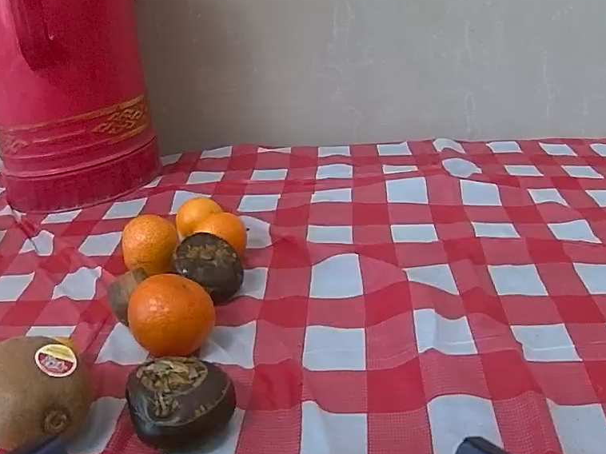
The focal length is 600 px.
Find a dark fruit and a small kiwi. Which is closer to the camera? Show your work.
Dark fruit: at (209, 260), depth ≈ 32.0 cm
Small kiwi: at (31, 384), depth ≈ 21.9 cm
Depths: 21.9 < 32.0
Answer: small kiwi
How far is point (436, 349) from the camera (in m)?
0.256
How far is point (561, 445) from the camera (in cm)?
20.6
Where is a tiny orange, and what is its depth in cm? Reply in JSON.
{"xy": [196, 210], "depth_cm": 37.6}
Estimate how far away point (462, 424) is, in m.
0.221
